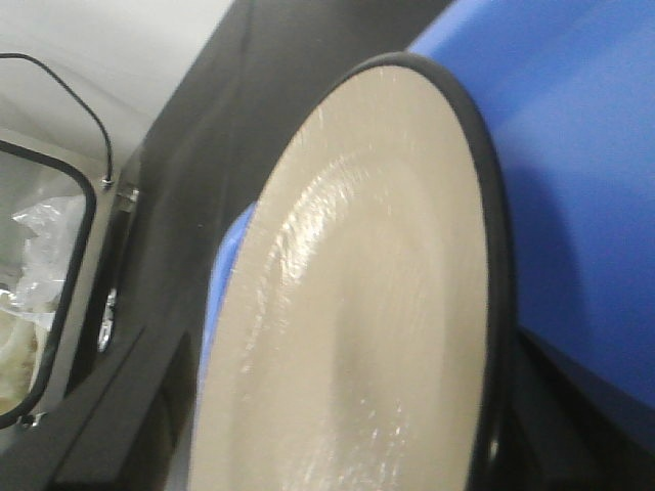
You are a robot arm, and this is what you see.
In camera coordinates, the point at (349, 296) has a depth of 7.1 in.
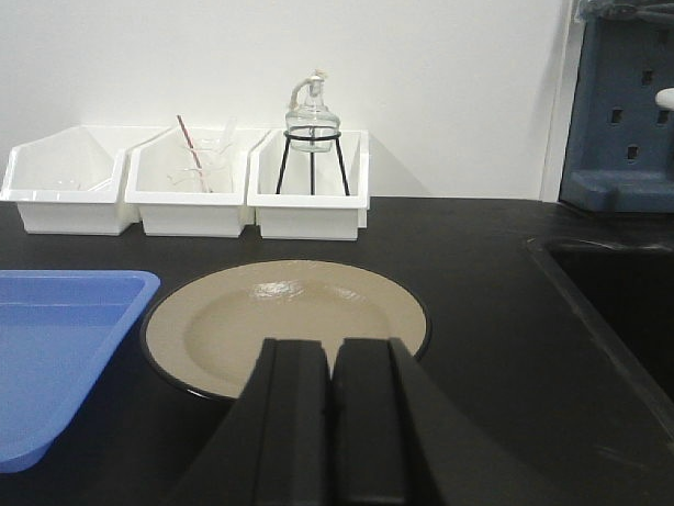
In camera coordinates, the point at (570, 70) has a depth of 32.4 in.
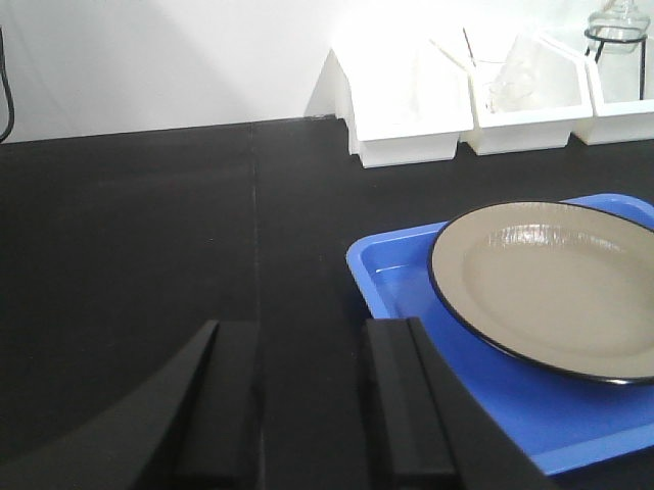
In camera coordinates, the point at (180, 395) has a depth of 3.2 in.
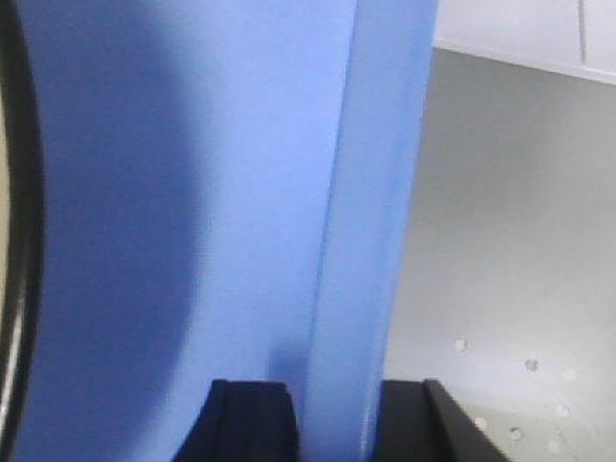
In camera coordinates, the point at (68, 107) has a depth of 6.4 in.
